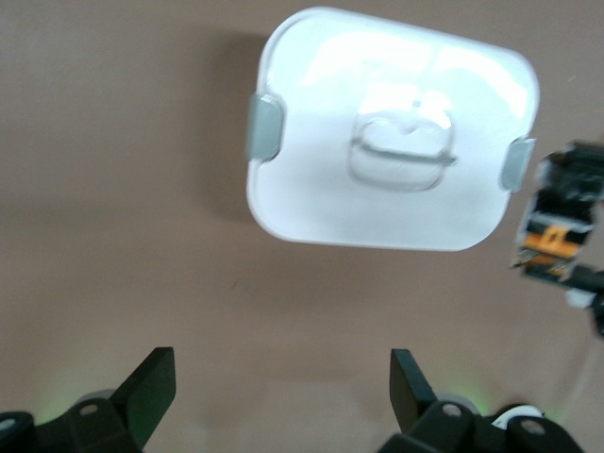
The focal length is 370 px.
The switch seen at [549, 243] stays put; to reach it, must the box seen at [311, 190] move farther from the camera or closer to it?
1: closer 2: farther
-> 1: closer
Would the gripper be moving away from the switch seen at [549, 243] if it traveled left?
1: Yes 2: No
-> 1: Yes
Gripper should close in on the switch seen at [549, 243]. Down or up in the image?
1: down 2: up
-> 2: up
pick one, left or right: which side of the switch seen at [549, 243] is the box seen at [311, 190] on in the picture?
1: right 2: left
-> 2: left
